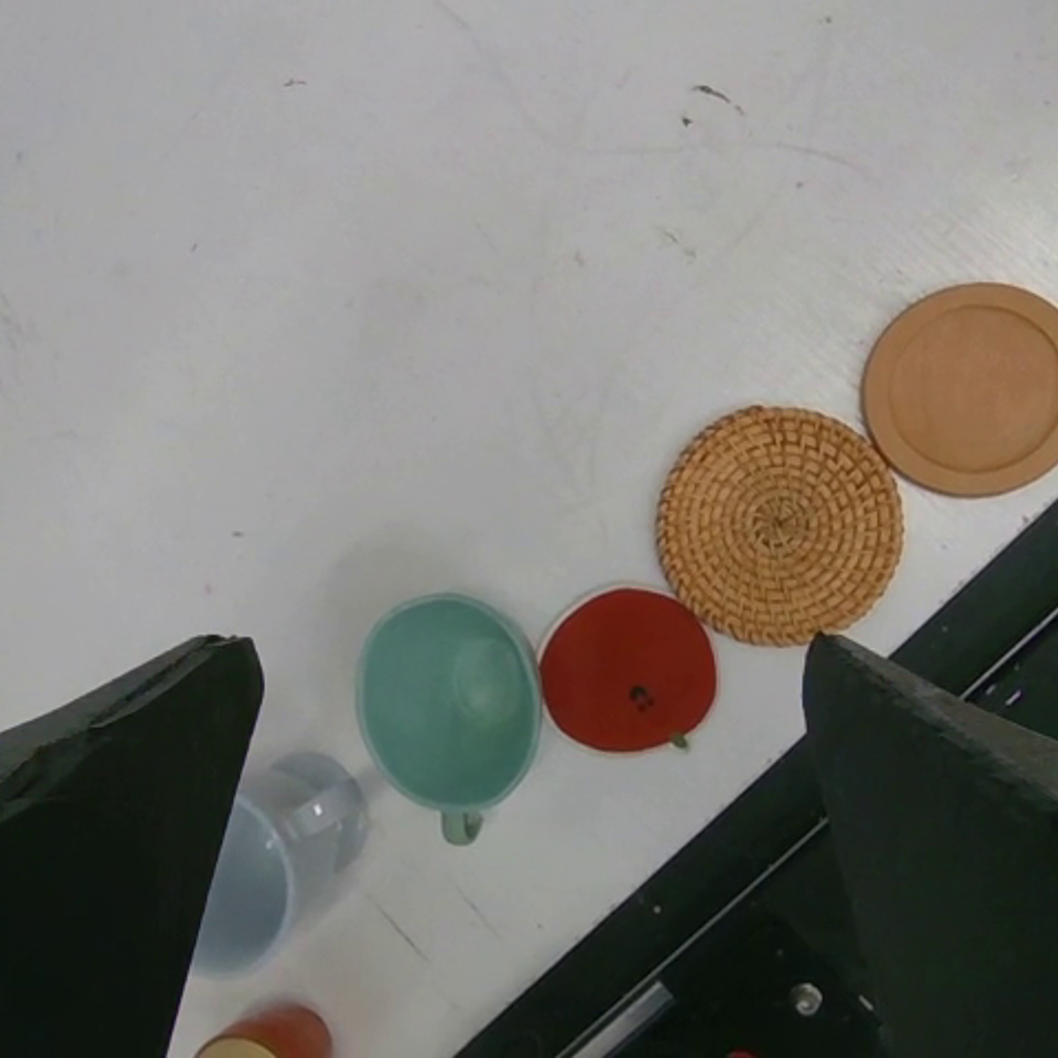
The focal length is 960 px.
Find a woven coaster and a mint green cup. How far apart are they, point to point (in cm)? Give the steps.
Woven coaster: pixel (776, 525), depth ~ 42.7 cm
Mint green cup: pixel (452, 695), depth ~ 47.2 cm
Gap across the image ~ 17.0 cm
Depth gap = 47.2 - 42.7 = 4.5 cm
Total distance = sqrt(gap across the image**2 + depth gap**2) = sqrt(17.0**2 + 4.5**2) = 17.6 cm
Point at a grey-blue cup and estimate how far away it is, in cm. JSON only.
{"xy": [289, 851], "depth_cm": 40.0}
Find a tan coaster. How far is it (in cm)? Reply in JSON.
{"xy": [979, 389], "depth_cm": 40.1}
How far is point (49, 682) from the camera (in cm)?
55.3
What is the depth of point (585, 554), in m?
0.459
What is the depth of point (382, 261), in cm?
48.3
